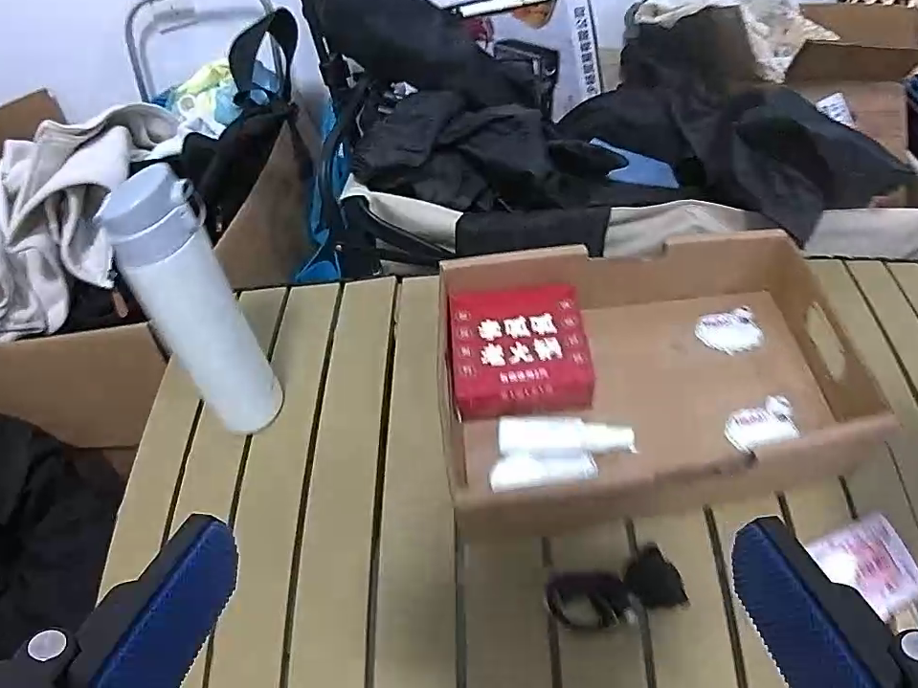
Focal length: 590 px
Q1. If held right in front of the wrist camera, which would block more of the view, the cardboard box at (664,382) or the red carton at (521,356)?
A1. The cardboard box.

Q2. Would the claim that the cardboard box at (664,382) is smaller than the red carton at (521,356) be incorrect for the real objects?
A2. Yes.

